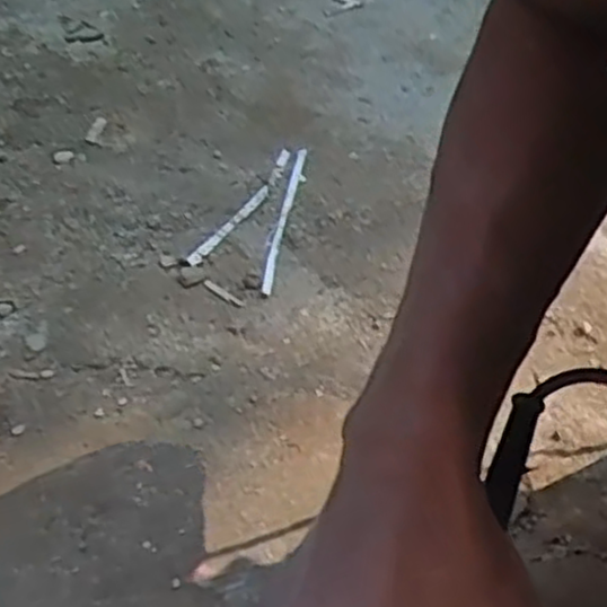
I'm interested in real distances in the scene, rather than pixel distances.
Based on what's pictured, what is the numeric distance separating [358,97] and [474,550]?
74.5 centimetres

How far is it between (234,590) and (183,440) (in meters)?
0.120

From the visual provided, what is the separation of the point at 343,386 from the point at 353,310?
0.082m

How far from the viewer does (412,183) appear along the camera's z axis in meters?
0.822

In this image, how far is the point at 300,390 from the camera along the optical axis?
2.064 ft

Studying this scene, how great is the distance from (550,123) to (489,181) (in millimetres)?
38

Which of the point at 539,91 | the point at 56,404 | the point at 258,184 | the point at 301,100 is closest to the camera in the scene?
the point at 539,91

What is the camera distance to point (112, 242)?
0.721 m

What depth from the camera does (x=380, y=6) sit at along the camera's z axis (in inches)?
43.07

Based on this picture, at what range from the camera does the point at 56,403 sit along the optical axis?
59.2 centimetres

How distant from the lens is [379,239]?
76.1 centimetres

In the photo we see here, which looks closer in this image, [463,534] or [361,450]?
[463,534]

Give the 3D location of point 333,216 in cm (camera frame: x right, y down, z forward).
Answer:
(2.8, -8.1, 77.6)

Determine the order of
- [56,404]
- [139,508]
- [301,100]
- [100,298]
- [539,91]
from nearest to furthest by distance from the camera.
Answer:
[539,91] → [139,508] → [56,404] → [100,298] → [301,100]

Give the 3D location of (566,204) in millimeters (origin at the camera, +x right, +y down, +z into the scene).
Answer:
(107, -40, 338)

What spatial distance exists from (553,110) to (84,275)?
452 mm

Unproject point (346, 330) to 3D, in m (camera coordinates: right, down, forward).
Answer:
(0.035, 0.021, 0.677)

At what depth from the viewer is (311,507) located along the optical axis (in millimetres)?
549

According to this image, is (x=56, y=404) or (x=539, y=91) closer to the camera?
(x=539, y=91)

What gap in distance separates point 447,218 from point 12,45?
742 millimetres

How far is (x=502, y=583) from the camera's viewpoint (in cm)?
24.8

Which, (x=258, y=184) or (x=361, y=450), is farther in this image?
(x=258, y=184)

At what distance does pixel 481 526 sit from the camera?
255mm
